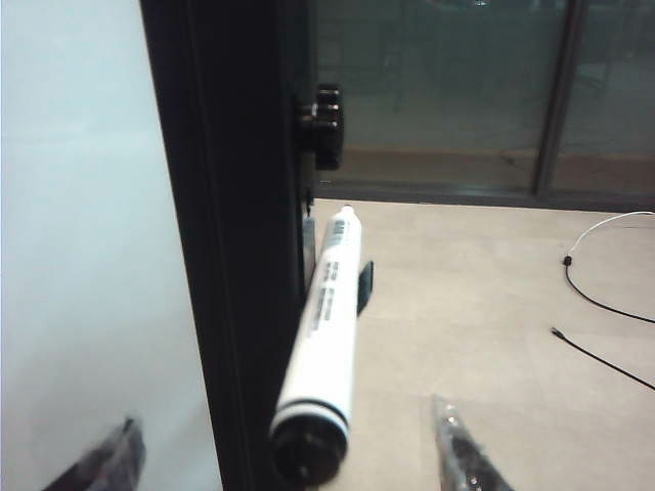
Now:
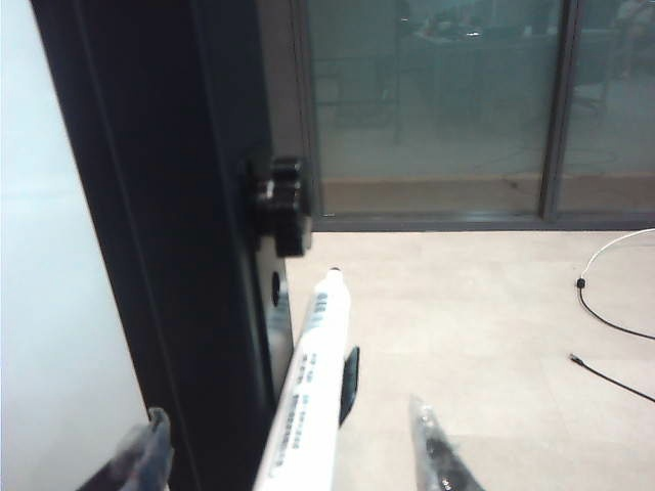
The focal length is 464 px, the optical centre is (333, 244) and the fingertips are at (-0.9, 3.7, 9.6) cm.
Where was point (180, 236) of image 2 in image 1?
[244, 144]
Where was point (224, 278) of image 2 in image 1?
[276, 182]
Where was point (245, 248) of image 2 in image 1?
[291, 159]
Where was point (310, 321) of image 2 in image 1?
[330, 240]
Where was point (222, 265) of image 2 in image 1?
[275, 171]
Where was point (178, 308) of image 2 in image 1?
[236, 207]
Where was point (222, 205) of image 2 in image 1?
[281, 118]
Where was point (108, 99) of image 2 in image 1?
[201, 21]
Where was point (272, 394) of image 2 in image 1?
[303, 287]
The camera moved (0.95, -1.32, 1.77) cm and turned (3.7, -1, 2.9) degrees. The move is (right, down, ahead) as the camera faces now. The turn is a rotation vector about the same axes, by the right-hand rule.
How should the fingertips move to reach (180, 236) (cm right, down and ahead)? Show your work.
In image 1: (244, 144)
Lens distortion: small
Corrected for the turn = (244, 144) rotated by (-3.7, 1, -2.9) degrees = (249, 180)
Disparity in x = 249 - 180 = 69 px
Pixels from centre = 249 - 333 = -84 px
Depth = (focal length · move right - pixels from centre · move ahead) / disparity = (464 · 0.95 - (-84) · 1.77) / 69 = (440.8 - (-148.68)) / 69 = 589.48 / 69 = 8.5 cm
Right of the camera = (x - centre x) · depth / focal length = (180 - 333) · 8.5 / 464 = -2.8 cm
Down from the camera = (y - centre y) · depth / focal length = (236 - 244) · 8.5 / 464 = -0.1 cm
Offset = (right, down, depth) - fingertips = (-2.8, -0.1, 8.5) - (-0.9, 3.7, 9.6) = (-1.9, -3.8, -1.1) cm
Between the fingers? no
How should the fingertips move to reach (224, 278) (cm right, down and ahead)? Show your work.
In image 1: (276, 182)
Lens distortion: small
Corrected for the turn = (276, 182) rotated by (-3.7, 1, -2.9) degrees = (282, 215)
Disparity in y = 215 - 278 = -63 px
Pixels from centre = 215 - 244 = -29 px
Depth = (focal length · move down - pixels from centre · move ahead) / disparity = (464 · (-1.32) - (-29) · 1.77) / (-63) = (-612.48 - (-51.33)) / (-63) = -561.15 / (-63) = 8.9 cm
Right of the camera = (x - centre x) · depth / focal length = (224 - 333) · 8.9 / 464 = -2.1 cm
Down from the camera = (y - centre y) · depth / focal length = (278 - 244) · 8.9 / 464 = 0.7 cm
Offset = (right, down, depth) - fingertips = (-2.1, 0.7, 8.9) - (-0.9, 3.7, 9.6) = (-1.2, -3.0, -0.7) cm
Between the fingers? no
